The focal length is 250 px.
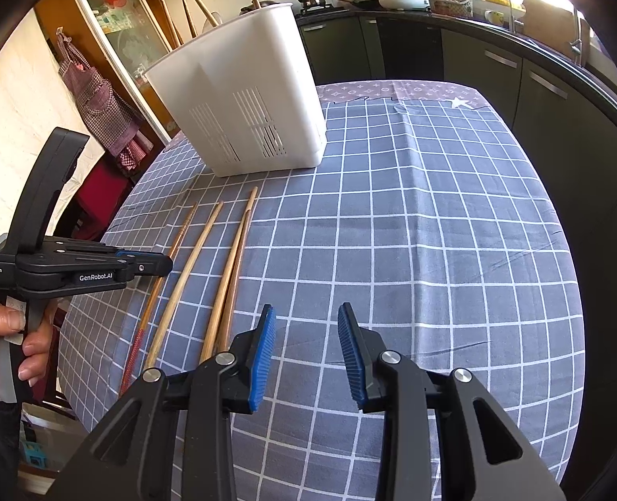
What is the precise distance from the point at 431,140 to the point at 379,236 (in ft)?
0.448

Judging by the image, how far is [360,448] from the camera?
0.330 feet

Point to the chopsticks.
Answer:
(229, 270)

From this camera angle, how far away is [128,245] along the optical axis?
26.2 centimetres

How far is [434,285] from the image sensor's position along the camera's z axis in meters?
0.141

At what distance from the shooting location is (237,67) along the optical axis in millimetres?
142

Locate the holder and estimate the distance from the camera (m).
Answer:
(246, 110), 0.179 m

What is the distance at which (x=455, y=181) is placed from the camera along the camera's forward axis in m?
0.179

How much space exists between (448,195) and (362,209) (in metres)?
0.074

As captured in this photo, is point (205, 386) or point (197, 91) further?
point (197, 91)

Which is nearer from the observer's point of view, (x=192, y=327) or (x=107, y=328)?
(x=192, y=327)

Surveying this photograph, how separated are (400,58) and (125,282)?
56.74 inches

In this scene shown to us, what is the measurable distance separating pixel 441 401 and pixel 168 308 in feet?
0.664

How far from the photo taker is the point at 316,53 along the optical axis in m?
1.249

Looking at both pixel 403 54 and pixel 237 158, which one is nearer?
pixel 237 158

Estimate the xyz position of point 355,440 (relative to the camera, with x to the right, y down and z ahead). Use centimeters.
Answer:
(2.7, 10.5, 10.4)

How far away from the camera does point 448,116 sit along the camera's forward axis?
0.231 metres

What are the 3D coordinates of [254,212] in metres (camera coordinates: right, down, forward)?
(-0.049, -0.035, 0.219)

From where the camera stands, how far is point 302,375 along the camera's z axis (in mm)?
133
